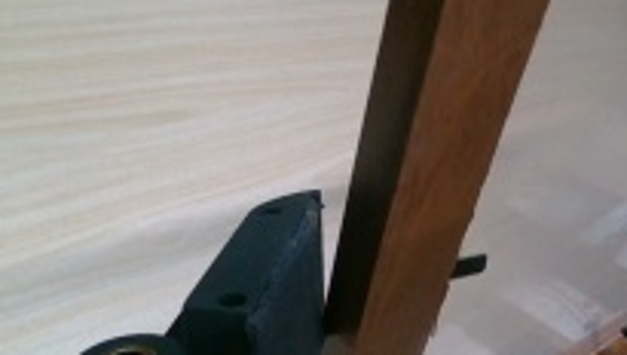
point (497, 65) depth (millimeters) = 75
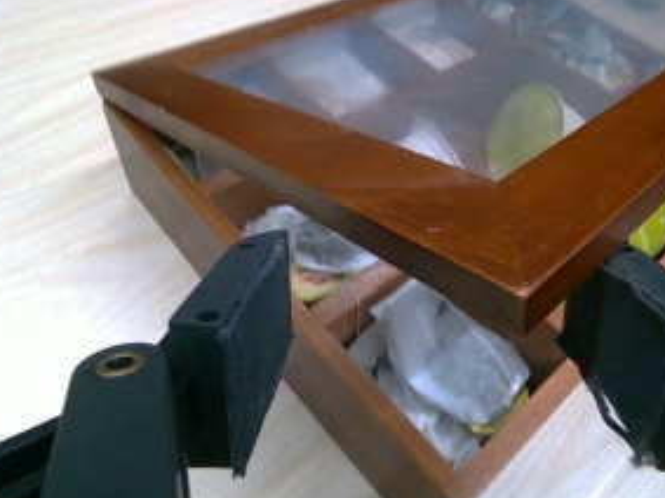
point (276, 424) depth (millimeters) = 183
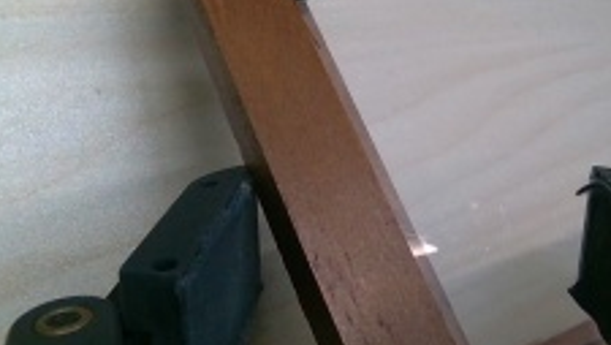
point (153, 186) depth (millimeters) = 121
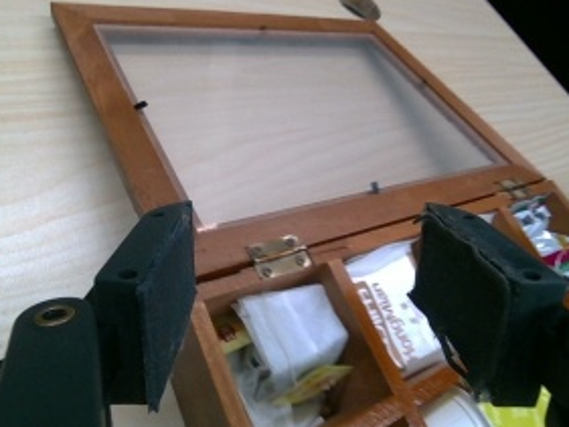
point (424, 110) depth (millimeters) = 373
